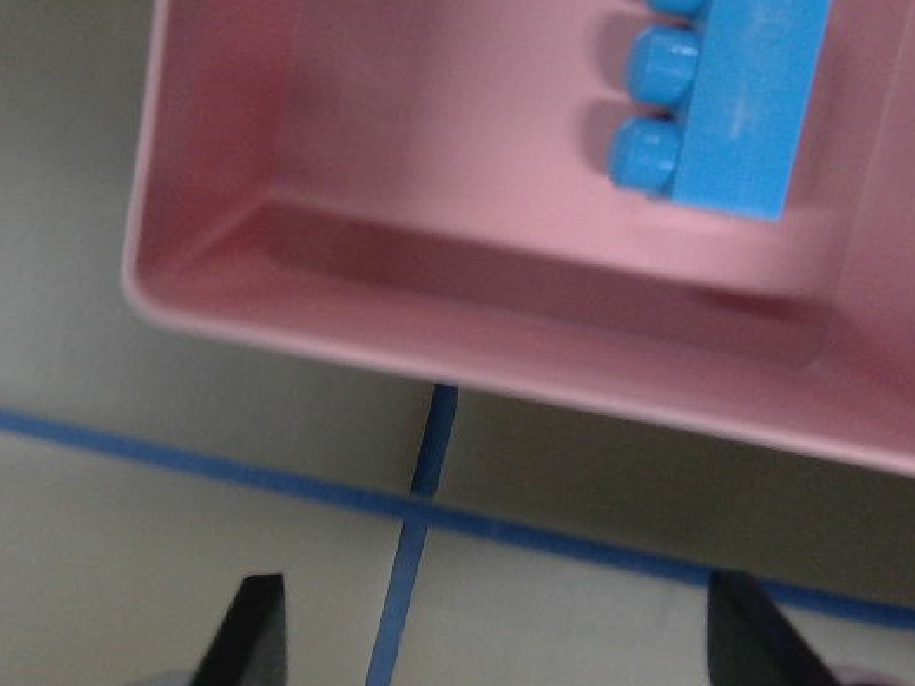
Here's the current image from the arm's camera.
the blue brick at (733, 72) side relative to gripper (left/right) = right
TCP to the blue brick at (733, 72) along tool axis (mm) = 120
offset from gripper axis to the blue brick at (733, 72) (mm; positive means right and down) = [84, -122]
